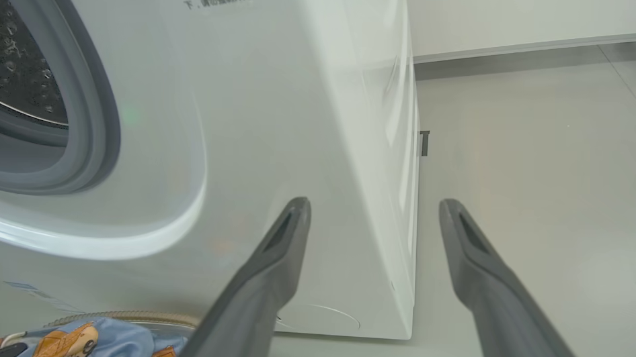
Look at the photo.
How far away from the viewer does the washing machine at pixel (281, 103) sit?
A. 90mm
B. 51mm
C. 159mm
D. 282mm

C

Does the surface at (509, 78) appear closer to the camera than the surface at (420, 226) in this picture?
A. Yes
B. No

B

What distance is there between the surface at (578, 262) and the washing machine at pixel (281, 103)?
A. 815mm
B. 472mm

B

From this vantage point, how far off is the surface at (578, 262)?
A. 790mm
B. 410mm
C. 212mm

B

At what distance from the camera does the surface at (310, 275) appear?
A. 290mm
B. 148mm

A

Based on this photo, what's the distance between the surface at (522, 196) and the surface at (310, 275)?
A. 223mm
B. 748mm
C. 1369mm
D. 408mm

D

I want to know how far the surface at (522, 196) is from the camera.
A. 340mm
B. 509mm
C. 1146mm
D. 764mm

B

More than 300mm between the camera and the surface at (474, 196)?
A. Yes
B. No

A

